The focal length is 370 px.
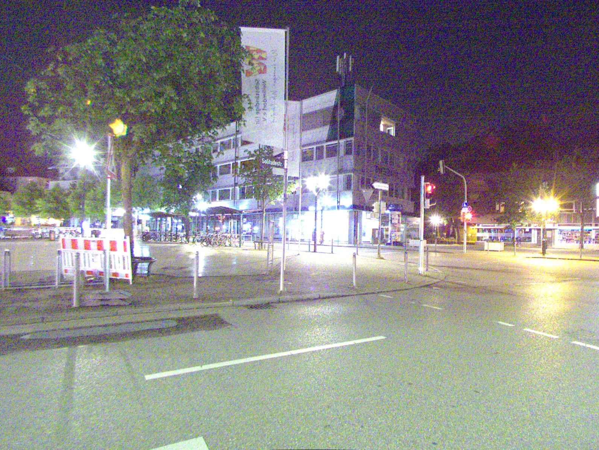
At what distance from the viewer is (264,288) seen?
332 inches

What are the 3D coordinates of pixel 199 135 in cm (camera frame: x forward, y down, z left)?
(1069, -246, 285)

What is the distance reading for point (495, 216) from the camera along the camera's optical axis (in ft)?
141

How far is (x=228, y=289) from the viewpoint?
833 cm

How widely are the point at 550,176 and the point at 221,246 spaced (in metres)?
39.2

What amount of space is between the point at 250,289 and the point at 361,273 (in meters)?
4.81

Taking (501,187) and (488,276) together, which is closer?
(488,276)

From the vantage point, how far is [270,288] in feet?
28.0

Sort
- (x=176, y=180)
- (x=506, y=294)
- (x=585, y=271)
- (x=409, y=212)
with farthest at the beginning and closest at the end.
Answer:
(x=409, y=212), (x=176, y=180), (x=585, y=271), (x=506, y=294)

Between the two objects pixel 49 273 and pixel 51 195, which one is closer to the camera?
pixel 49 273

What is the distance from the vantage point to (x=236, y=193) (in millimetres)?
52049

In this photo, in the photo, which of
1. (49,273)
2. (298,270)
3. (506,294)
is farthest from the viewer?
(298,270)

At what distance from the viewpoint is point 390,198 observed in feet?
143

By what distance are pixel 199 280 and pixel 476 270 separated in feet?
34.7

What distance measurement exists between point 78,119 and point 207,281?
4657mm

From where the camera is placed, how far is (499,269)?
47.9 feet

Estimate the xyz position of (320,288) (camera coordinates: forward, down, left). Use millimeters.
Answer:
(8895, 1469, -507)

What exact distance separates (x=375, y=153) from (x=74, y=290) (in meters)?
38.2

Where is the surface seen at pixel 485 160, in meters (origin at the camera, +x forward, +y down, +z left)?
(66.45, -11.32, -34.22)

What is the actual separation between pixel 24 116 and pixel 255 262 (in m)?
8.02

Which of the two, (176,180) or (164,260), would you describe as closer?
(164,260)

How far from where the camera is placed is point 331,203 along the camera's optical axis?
3935 cm

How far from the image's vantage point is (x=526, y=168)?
4856 cm
